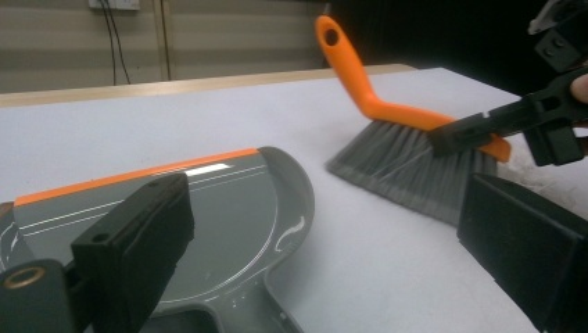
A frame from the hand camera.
the spot at pixel (186,142) distance to camera (inches) = 11.5
the grey bristles seen at (408,167) camera distance (inches) = 10.0
measured depth of the spot at pixel (204,183) (inches) = 9.3
